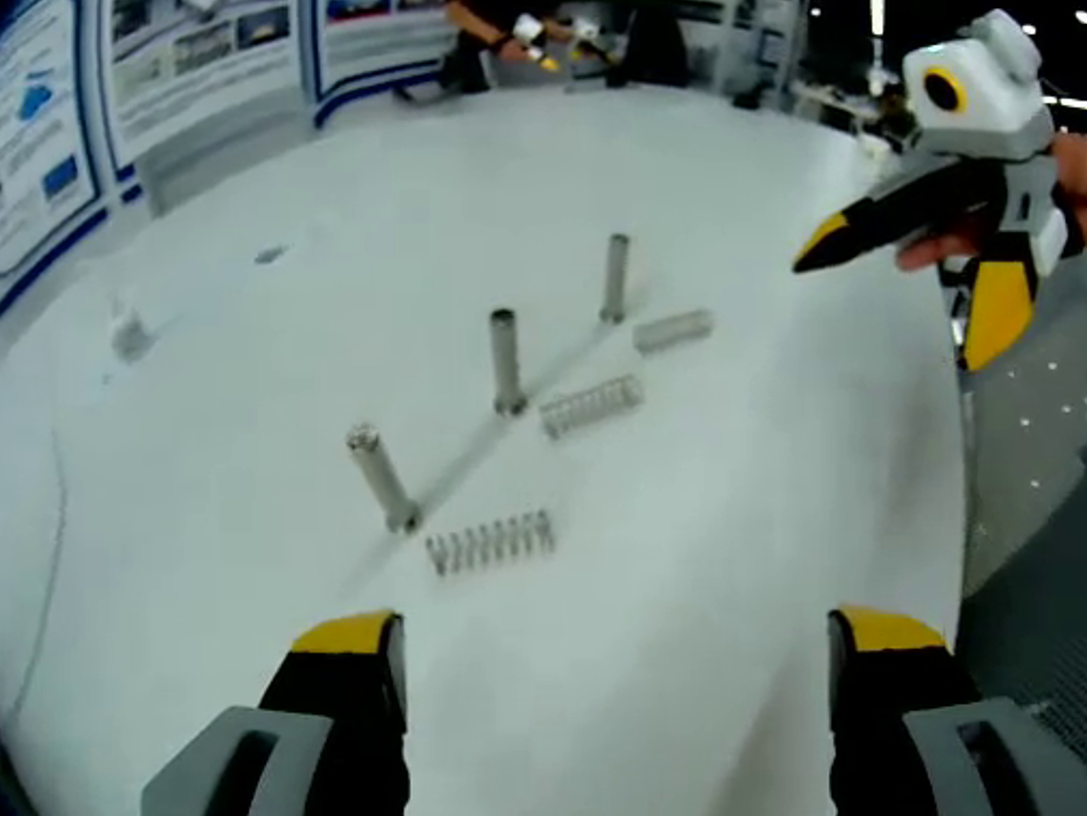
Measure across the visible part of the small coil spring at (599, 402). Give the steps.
True size ≈ 5.3 cm
Endpoints: (544, 424), (640, 386)
Apparent size = √((640 − 544)² + (424 − 386)²) = 103 px
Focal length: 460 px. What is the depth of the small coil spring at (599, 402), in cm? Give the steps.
Distance = focal length × true size ÷ apparent size = 460 × 5.3 ÷ 103 = 23.7 cm
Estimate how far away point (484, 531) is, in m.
0.180
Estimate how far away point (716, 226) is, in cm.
41.5
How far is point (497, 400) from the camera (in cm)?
22.3
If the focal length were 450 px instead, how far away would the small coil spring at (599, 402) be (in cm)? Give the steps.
Distance = focal length × true size ÷ apparent size = 450 × 5.3 ÷ 103 = 23.2 cm
